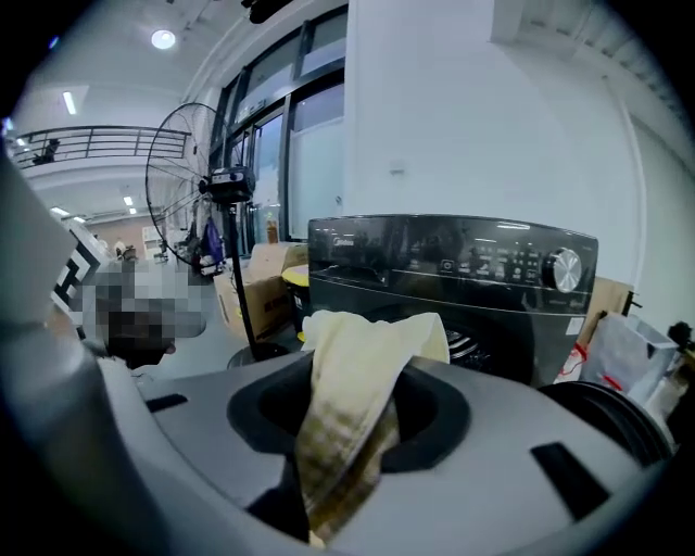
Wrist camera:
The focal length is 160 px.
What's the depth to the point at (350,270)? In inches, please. Approximately 12.2in.
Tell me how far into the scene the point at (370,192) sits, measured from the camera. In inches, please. Depth: 39.2in.
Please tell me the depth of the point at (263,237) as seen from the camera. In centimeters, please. Estimated at 213.5cm.
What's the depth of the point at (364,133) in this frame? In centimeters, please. 91.3cm, roughly.
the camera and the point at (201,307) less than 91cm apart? no
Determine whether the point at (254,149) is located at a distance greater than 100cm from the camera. yes
